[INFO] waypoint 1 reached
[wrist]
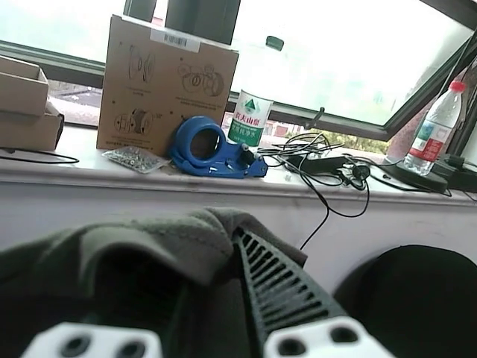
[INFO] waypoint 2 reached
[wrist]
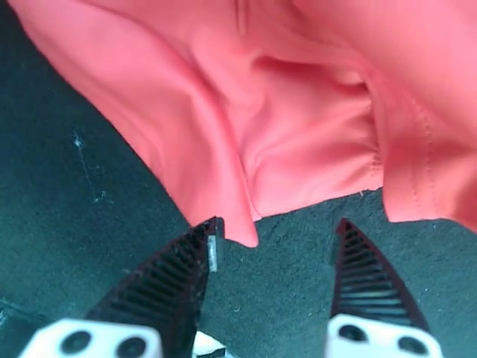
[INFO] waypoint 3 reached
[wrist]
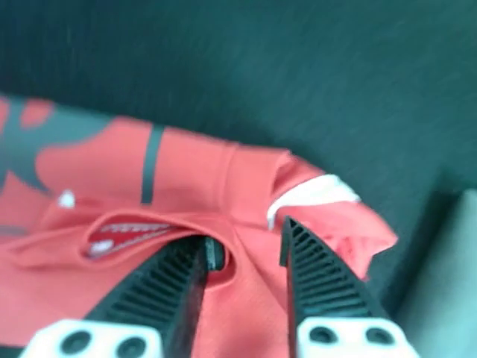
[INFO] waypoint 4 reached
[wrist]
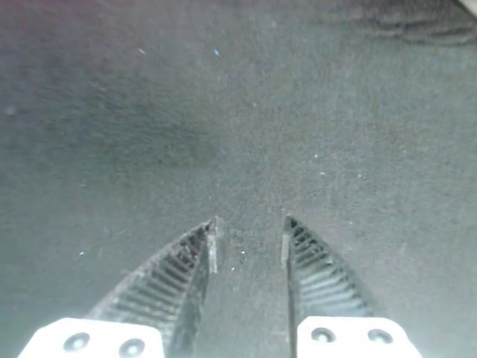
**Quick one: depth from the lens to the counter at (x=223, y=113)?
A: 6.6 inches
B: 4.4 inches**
A

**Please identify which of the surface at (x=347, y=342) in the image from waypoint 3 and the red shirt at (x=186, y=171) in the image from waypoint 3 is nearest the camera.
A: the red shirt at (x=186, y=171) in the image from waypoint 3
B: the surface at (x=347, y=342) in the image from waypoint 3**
B

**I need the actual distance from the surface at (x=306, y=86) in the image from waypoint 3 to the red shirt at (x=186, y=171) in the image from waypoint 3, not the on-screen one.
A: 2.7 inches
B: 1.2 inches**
A

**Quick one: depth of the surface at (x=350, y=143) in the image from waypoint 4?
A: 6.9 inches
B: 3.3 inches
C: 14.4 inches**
A

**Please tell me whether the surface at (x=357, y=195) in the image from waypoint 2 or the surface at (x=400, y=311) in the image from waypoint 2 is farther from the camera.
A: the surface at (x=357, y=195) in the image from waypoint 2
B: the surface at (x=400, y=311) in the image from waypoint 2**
A

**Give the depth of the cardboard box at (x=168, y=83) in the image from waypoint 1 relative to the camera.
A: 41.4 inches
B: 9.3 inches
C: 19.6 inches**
C

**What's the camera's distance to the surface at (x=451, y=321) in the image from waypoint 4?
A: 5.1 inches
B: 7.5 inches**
B

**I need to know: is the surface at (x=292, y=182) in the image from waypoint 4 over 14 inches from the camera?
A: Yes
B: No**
B

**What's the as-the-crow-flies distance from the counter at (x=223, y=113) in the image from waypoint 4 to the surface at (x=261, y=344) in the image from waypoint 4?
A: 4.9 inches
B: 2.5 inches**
A

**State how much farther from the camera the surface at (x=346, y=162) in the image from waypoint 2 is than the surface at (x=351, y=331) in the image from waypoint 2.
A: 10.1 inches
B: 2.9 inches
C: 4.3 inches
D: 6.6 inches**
B

